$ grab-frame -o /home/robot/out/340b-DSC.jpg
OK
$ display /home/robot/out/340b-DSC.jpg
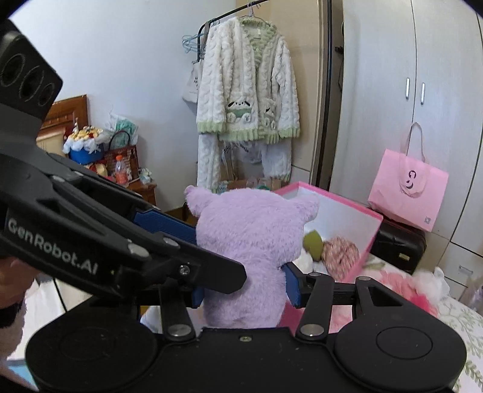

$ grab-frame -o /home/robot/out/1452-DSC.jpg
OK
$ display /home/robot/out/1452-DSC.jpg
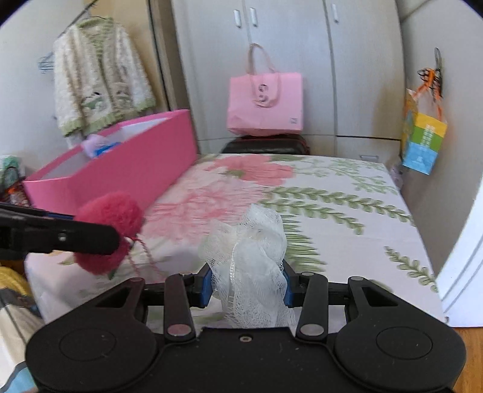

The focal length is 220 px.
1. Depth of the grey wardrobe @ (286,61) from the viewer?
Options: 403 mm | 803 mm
803 mm
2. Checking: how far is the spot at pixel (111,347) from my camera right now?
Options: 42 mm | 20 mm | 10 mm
42 mm
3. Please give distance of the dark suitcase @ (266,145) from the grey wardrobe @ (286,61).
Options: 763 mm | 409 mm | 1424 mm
409 mm
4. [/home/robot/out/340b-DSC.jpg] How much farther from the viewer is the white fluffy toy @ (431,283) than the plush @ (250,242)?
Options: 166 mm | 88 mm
166 mm
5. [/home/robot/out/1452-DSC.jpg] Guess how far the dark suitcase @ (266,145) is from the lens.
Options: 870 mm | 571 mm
870 mm
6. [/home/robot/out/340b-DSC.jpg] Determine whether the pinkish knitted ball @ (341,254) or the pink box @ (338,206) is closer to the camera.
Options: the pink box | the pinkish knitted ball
the pinkish knitted ball
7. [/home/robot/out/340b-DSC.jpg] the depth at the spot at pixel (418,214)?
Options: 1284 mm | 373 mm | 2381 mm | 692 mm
692 mm
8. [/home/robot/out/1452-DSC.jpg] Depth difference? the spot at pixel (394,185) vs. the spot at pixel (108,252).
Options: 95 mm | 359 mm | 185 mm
185 mm
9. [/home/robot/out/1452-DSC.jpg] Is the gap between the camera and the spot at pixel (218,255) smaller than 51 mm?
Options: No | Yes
No
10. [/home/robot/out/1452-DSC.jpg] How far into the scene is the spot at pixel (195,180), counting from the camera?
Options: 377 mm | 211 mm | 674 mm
377 mm
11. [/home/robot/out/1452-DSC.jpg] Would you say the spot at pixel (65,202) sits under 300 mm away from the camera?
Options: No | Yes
Yes
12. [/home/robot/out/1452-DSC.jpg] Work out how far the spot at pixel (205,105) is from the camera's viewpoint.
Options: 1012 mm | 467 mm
1012 mm
